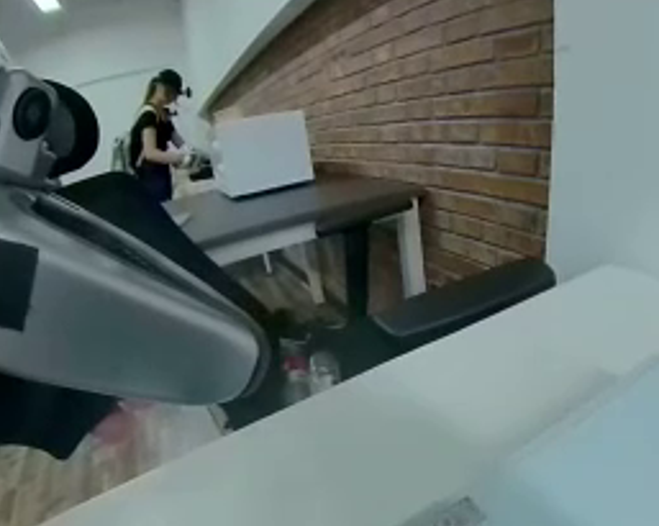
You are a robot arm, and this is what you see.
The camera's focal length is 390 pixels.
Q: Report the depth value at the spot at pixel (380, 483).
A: approx. 19.4 centimetres
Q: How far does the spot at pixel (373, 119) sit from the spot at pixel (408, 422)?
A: approx. 118.9 centimetres
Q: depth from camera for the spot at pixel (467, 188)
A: approx. 91.8 centimetres
